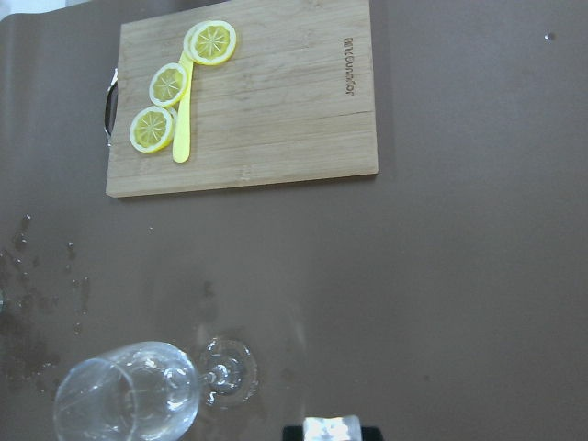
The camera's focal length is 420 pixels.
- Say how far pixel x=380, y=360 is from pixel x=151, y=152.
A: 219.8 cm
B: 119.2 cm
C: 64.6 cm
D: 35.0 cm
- D: 35.0 cm
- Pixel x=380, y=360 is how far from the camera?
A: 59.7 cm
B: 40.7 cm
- B: 40.7 cm
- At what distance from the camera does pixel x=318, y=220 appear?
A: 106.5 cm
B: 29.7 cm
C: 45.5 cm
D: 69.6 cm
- C: 45.5 cm
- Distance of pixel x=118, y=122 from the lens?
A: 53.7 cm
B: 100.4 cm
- A: 53.7 cm
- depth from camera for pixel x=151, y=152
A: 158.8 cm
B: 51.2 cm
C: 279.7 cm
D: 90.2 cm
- B: 51.2 cm
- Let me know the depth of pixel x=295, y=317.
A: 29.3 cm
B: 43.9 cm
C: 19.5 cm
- B: 43.9 cm
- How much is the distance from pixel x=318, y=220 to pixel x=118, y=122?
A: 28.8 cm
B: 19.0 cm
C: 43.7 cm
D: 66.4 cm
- A: 28.8 cm
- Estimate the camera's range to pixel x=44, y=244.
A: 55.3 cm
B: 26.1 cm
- A: 55.3 cm
